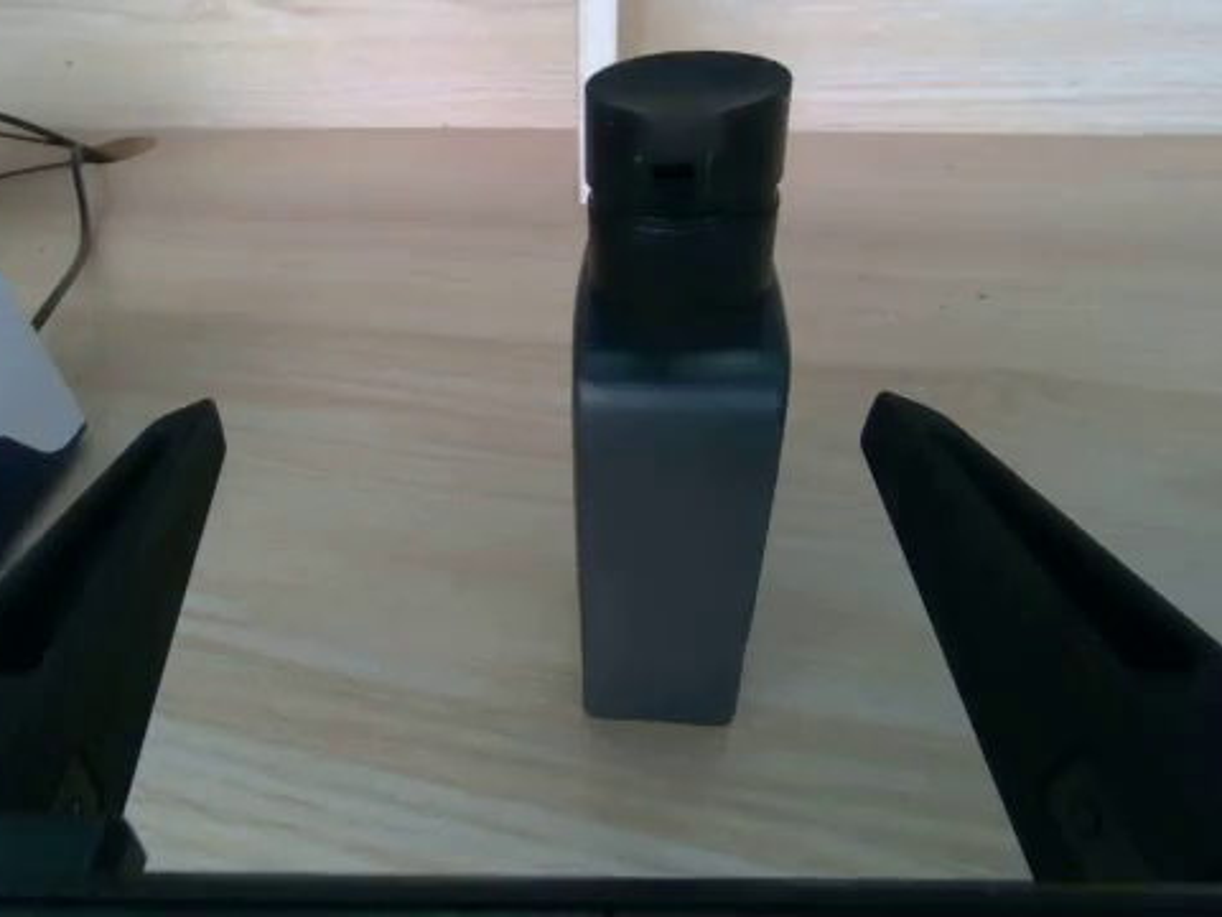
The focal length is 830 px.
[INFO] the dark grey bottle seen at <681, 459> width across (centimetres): 3.3
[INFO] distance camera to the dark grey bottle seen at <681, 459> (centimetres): 13.6
